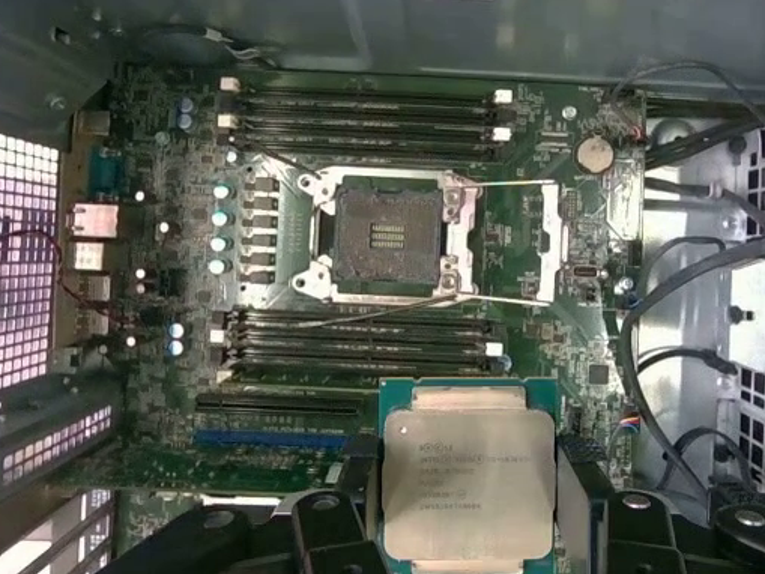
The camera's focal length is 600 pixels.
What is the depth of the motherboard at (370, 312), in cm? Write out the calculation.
Actual size ≈ 28.1 cm
Endpoints: (104, 308), (615, 317)
Apparent size = √((615 - 104)² + (317 - 308)²) = 511 px
Depth = focal length × actual size / apparent size = 600 × 28.1 / 511 = 33.0 cm
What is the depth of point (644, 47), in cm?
27.6
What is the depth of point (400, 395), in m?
0.146
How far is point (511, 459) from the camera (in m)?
0.145
